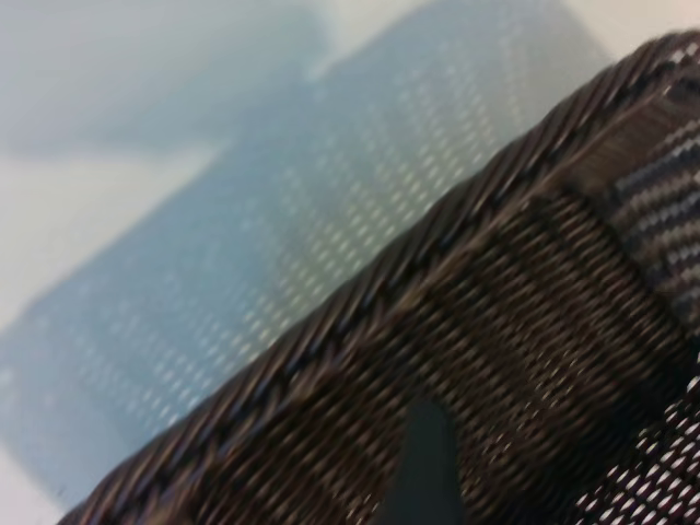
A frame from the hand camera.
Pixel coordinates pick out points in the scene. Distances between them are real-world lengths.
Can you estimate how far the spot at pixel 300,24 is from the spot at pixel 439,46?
7.4 cm

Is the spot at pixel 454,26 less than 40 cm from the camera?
yes

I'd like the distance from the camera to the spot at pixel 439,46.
30.0 cm

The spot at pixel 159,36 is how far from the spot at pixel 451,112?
14.9 cm

